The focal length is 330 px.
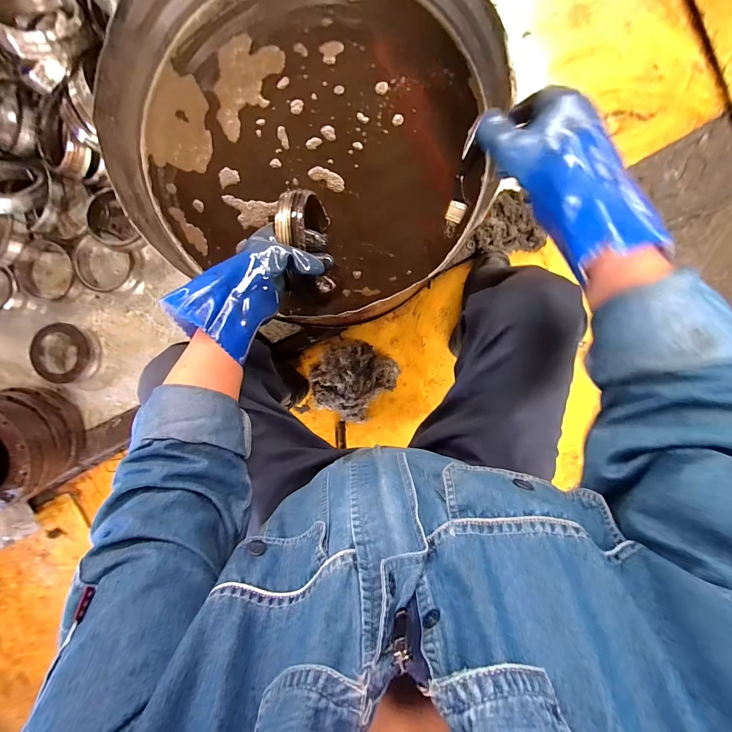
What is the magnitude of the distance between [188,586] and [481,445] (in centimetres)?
33.3

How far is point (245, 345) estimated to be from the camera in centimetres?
40.1

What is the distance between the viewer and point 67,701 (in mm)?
181

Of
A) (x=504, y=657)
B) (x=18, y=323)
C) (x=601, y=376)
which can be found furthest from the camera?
(x=18, y=323)

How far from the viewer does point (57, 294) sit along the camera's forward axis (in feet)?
2.679

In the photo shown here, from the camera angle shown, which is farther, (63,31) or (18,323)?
(18,323)

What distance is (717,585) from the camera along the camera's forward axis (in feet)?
0.585

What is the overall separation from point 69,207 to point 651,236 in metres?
1.109

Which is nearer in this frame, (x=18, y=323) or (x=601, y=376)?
(x=601, y=376)

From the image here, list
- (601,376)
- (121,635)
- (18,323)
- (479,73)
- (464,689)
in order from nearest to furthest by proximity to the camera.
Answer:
(464,689) → (121,635) → (601,376) → (479,73) → (18,323)

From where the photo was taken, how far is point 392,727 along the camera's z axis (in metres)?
0.176

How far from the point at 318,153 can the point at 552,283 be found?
0.403 metres

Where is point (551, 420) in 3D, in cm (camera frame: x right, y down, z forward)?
(22.8, 6.7, 41.1)

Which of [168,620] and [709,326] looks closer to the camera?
[168,620]

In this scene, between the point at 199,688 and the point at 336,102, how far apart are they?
678 mm

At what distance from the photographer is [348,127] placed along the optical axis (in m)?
0.523

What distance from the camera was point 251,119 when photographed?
52.5cm

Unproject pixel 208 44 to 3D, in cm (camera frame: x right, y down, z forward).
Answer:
(-25.6, -52.3, 54.4)

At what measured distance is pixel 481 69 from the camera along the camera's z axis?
1.636ft

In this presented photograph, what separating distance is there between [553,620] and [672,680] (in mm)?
50

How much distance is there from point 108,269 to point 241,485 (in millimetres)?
794

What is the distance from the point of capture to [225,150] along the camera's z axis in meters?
0.531

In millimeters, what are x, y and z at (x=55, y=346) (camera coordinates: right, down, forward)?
(-794, -51, 856)
